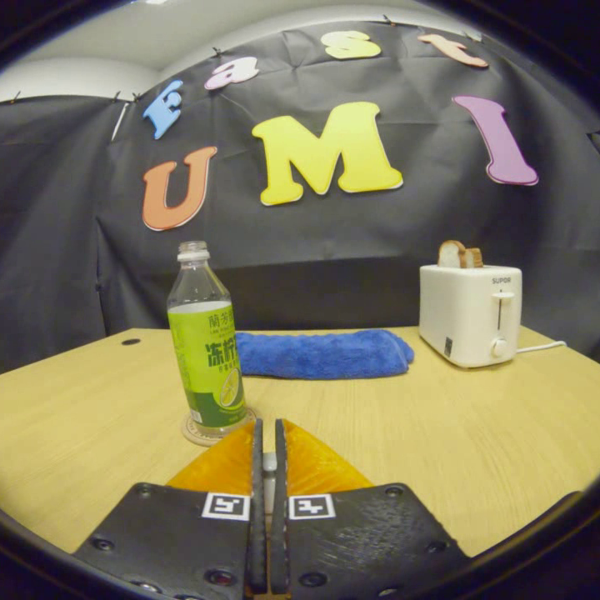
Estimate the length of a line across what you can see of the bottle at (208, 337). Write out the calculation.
Real span ≈ 5.5 cm
Opposite edges: (174, 343), (234, 334)
Apparent span = √((234 − 174)² + (343 − 334)²) = 61 px
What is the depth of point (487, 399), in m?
0.242
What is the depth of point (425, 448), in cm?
19.6
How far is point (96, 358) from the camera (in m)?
0.598
